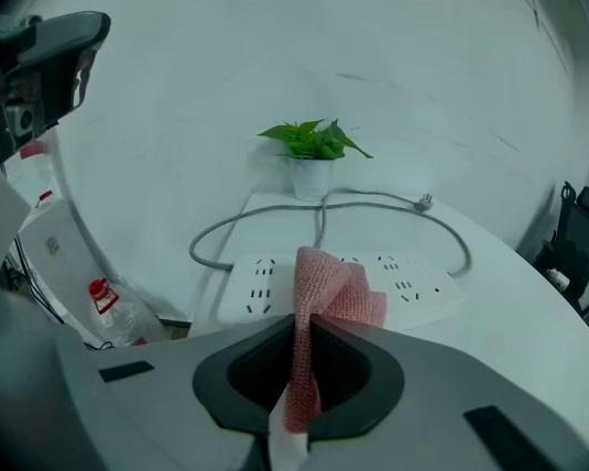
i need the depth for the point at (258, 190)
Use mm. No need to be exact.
The range from the camera to the point at (258, 190) is 448mm.
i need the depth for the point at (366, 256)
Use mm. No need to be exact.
The range from the camera to the point at (366, 256) is 169mm.
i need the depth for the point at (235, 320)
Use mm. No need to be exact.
The range from the camera to the point at (235, 320) is 122mm.
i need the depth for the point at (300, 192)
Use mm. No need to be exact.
The range from the camera to the point at (300, 192) is 386mm.
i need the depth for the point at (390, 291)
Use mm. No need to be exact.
The range from the camera to the point at (390, 291) is 128mm.
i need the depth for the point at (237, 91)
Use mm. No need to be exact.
The range from the camera to the point at (237, 91) is 317mm.
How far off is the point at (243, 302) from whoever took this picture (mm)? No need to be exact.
The estimated depth of the point at (243, 302) from the camera is 123mm.
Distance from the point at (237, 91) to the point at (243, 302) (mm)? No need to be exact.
The real-world distance between the point at (243, 302) and the point at (237, 91) is approximately 453mm.
